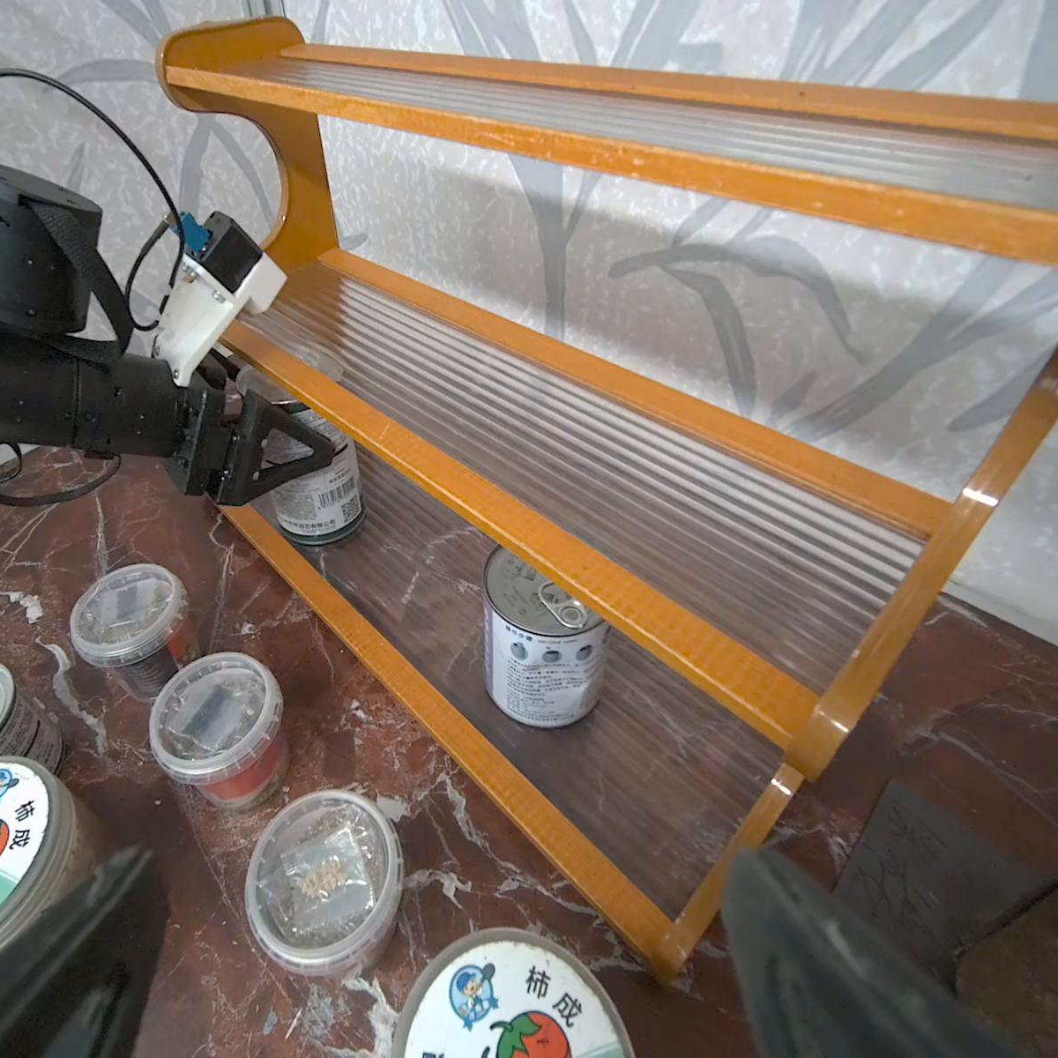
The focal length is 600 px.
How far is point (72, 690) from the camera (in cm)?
41.8
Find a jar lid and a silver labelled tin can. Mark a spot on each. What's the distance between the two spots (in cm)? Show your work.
Jar lid: at (129, 607), depth ≈ 38.8 cm
Silver labelled tin can: at (546, 637), depth ≈ 30.4 cm
Gap across the image ≈ 25.7 cm
Depth gap = 38.8 - 30.4 = 8.4 cm
Distance = √(gap across the image² + depth gap²) = √(25.7² + 8.4²) = 27.0 cm
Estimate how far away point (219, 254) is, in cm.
34.5
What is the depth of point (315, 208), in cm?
49.5
